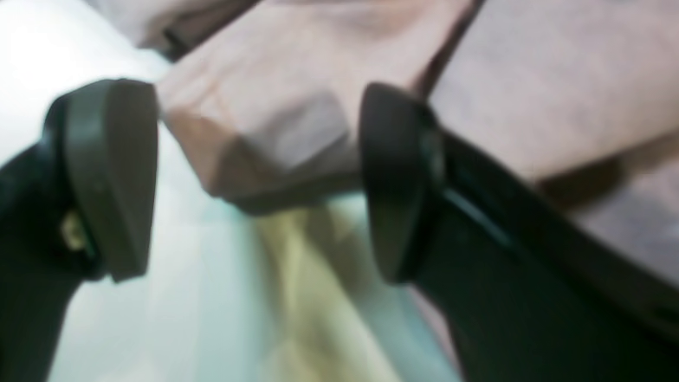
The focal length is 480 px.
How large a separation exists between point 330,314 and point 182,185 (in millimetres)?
57

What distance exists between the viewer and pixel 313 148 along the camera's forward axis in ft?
0.43

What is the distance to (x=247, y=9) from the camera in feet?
0.47

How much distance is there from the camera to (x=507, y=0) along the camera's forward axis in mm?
142

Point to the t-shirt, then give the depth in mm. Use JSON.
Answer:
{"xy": [266, 124], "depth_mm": 127}

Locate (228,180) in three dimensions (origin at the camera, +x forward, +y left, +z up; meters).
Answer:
(0.130, 0.031, 0.003)

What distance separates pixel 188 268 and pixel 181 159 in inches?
1.28

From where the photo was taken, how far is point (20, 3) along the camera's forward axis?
0.445ft

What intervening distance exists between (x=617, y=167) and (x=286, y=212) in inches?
3.58

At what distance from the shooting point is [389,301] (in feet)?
0.47

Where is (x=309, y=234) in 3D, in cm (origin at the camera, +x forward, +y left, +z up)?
(14.1, 0.9, -1.2)

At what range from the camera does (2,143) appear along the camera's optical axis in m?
0.13

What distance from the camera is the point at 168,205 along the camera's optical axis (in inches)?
5.42

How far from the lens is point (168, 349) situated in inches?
5.31

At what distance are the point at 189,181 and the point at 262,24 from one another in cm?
5.1
